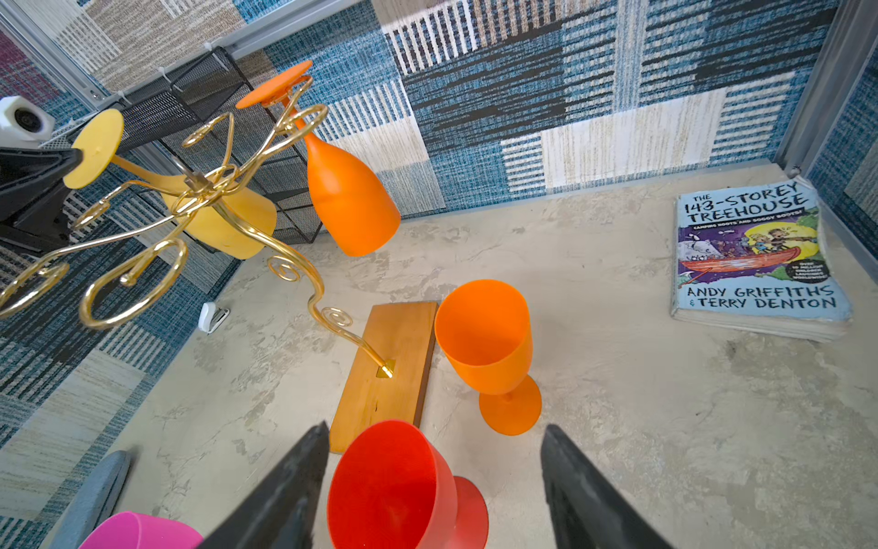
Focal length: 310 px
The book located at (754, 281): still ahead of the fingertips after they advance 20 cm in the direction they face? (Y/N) Y
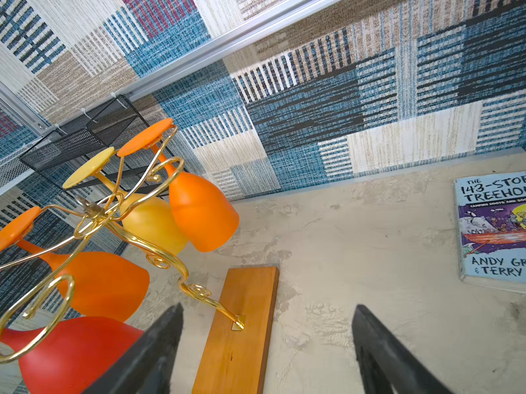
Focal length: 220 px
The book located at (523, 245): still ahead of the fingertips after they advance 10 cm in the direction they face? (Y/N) Y
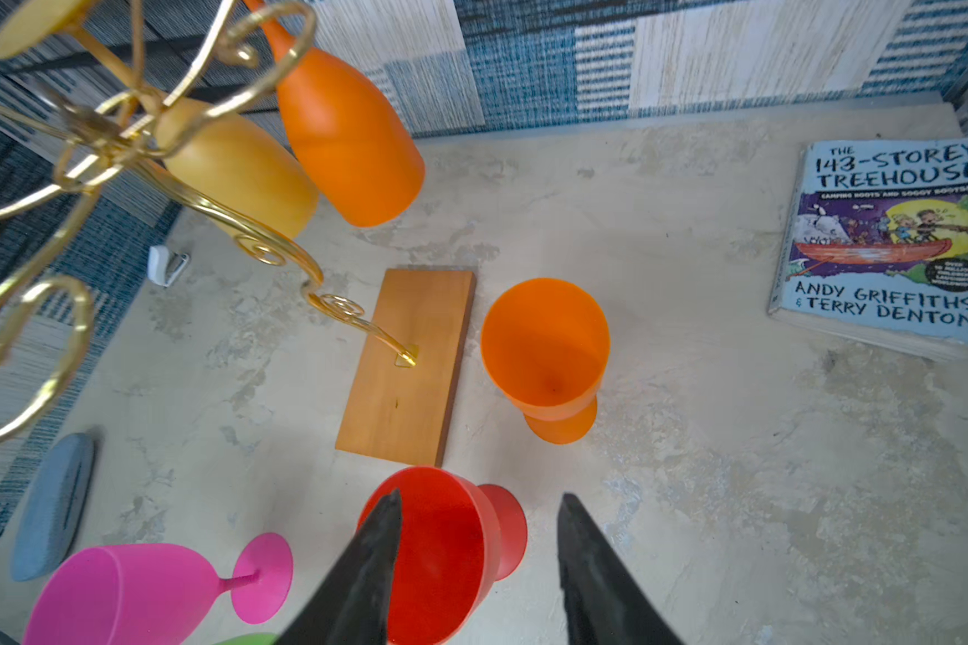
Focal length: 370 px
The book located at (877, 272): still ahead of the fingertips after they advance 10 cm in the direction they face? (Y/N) Y
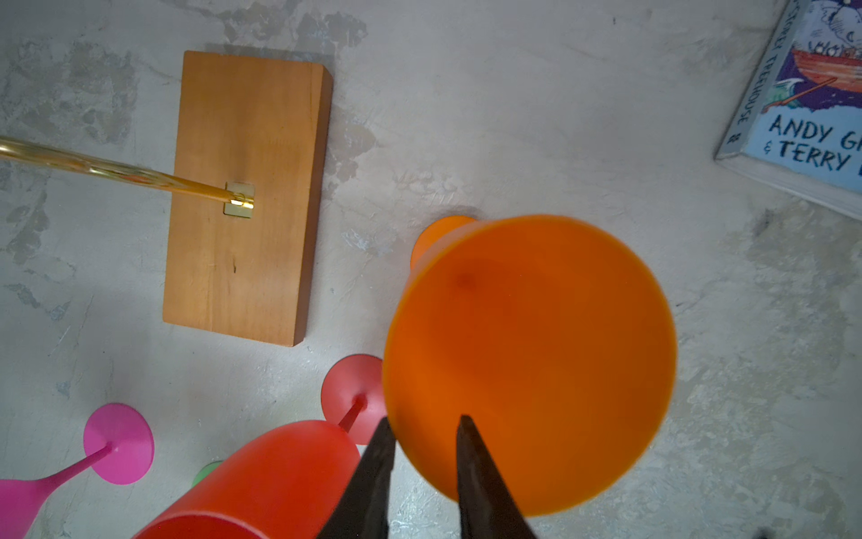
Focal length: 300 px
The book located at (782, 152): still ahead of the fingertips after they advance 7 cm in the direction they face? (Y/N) Y
